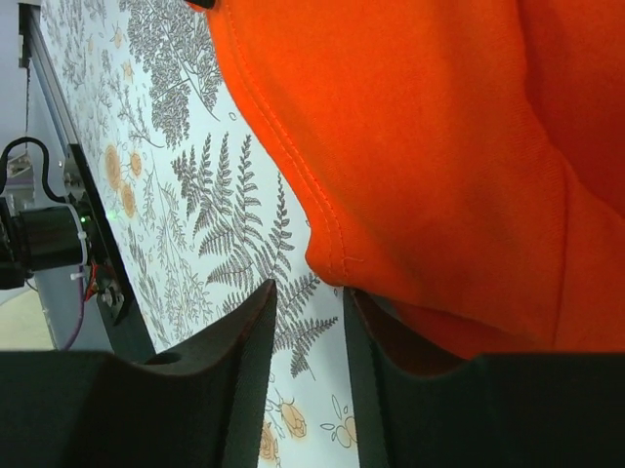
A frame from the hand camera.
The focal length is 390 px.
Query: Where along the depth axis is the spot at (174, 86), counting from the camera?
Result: Around 0.232 m
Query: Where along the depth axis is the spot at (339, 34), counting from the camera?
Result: Around 0.113 m
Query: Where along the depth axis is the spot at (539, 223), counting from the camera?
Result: Around 0.080 m
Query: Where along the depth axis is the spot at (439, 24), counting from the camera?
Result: Around 0.095 m
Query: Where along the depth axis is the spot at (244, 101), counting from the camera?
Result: Around 0.148 m
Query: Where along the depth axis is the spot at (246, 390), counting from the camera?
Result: Around 0.080 m
